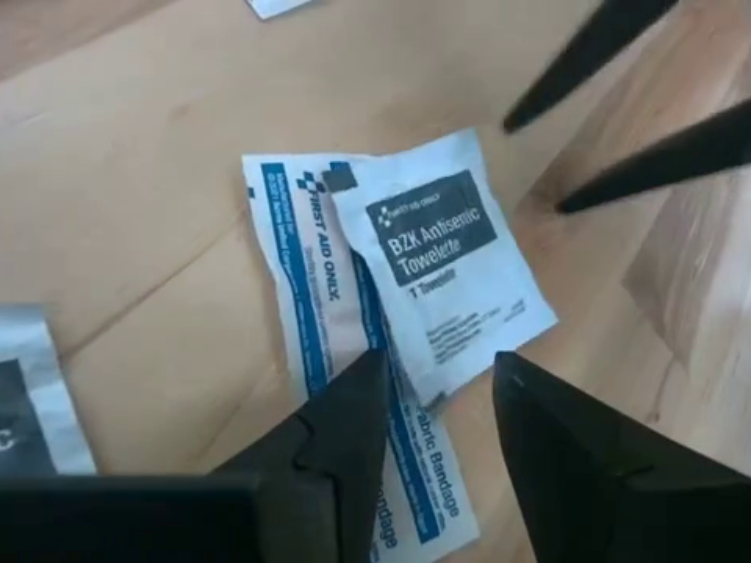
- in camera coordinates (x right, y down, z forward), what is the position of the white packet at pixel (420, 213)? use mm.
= (6, -16, 116)
